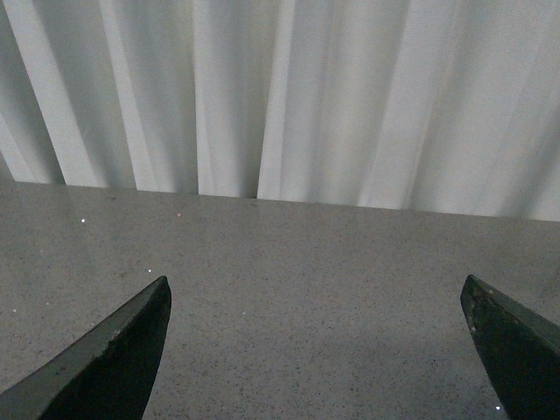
The real-world distance between point <381, 302> and point <117, 269> is approximately 382 mm.
Relative to the camera, point <126, 30> sits at a depth of 539 mm.
Between point <436, 281> and point <481, 157>, the distance is 252 mm.
The distance from the camera to point <305, 33> comes out to 528 mm.
distance from point <305, 33> to point <468, 322> is roughly 528 mm
Point <436, 281> is at a depth of 510 mm.
Of point <381, 302> and point <481, 157>, the one nearer the lens is point <381, 302>.
Point <468, 322> sits 97 mm from the camera.
